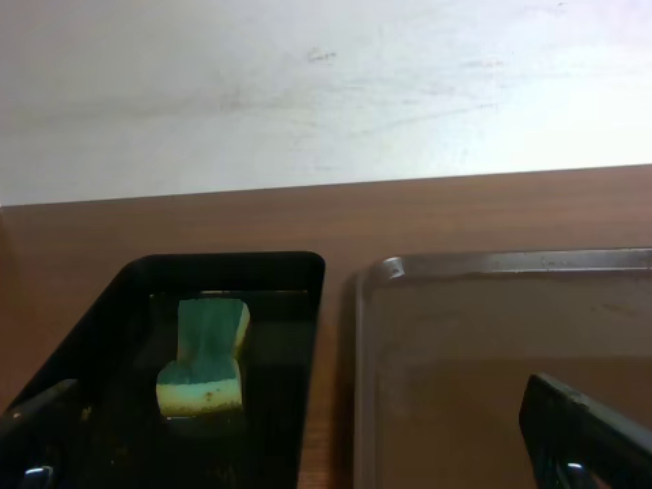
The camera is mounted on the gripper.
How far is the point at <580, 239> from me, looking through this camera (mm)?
It's 450 mm away.
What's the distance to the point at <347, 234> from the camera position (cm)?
That's 50.1 cm.
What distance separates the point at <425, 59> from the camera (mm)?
536 mm.
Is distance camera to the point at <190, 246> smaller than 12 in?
no
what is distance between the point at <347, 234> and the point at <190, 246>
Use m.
About 0.181 m apart.
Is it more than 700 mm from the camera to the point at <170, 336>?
no
